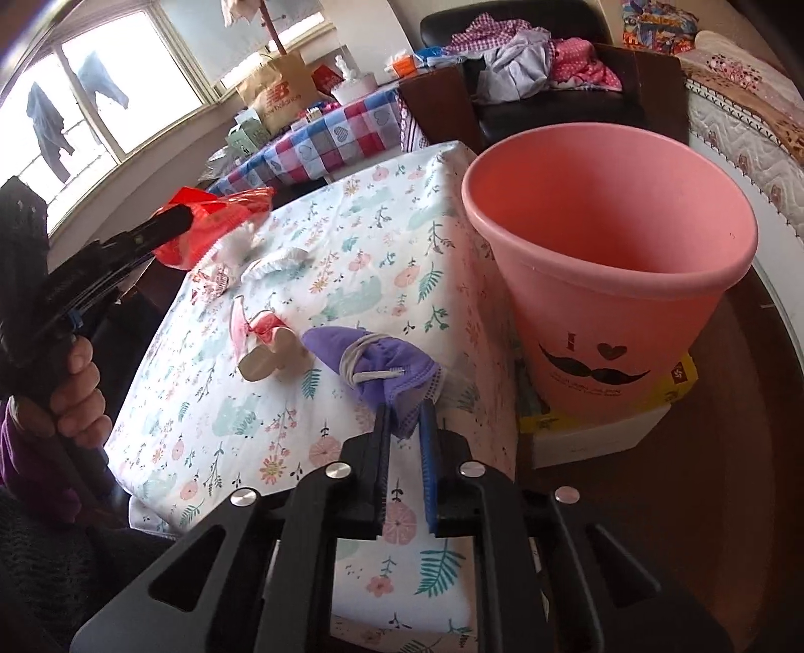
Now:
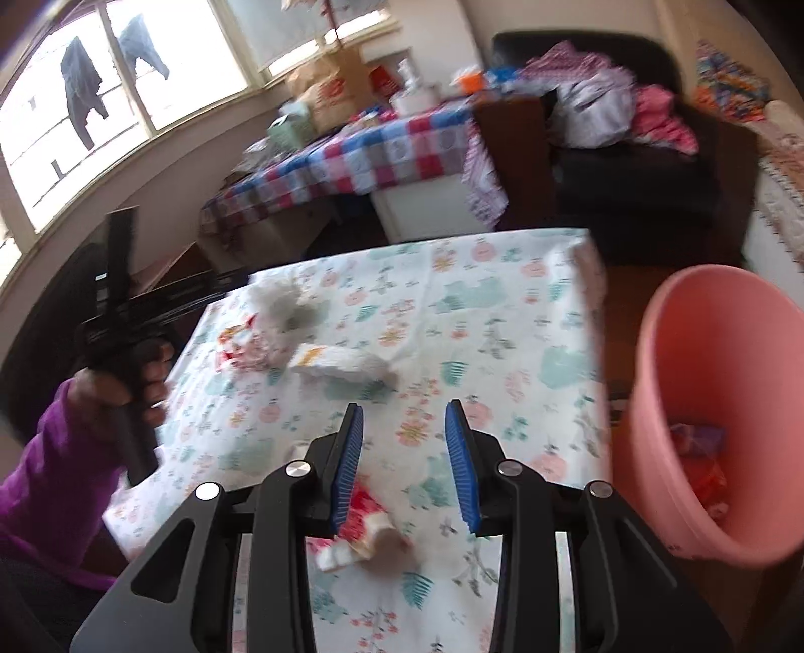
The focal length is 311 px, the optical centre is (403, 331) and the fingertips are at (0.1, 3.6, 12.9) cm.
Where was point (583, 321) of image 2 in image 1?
[441, 188]
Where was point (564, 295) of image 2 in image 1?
[432, 180]
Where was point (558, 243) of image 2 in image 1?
[435, 153]
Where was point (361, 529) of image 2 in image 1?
[269, 333]
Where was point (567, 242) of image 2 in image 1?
[441, 151]
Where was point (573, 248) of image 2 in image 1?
[444, 152]
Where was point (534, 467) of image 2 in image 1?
[399, 277]
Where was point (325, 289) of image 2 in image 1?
[271, 231]
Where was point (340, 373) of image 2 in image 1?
[273, 266]
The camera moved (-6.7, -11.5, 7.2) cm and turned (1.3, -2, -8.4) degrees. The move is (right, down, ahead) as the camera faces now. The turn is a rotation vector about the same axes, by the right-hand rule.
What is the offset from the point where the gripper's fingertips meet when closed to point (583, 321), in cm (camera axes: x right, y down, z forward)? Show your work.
In image 1: (441, 188)
Lens distortion: too large to triangulate
Estimated depth ≈ 20.0 cm
Right of the camera ≈ 13.2 cm
Down from the camera ≈ -0.7 cm
Offset = (right, down, depth) - fingertips = (13.2, -0.7, 20.0) - (0.1, 3.6, 12.9) = (13.1, -4.3, 7.1) cm
Would closing now pinch that exact spot? no
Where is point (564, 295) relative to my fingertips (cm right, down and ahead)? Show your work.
In image 1: (432, 180)
Lens distortion: too large to triangulate
Estimated depth ≈ 22.4 cm
Right of the camera ≈ 12.9 cm
Down from the camera ≈ -2.8 cm
Offset = (right, down, depth) - fingertips = (12.9, -2.8, 22.4) - (0.1, 3.6, 12.9) = (12.8, -6.4, 9.5) cm
Would closing now pinch that exact spot? no
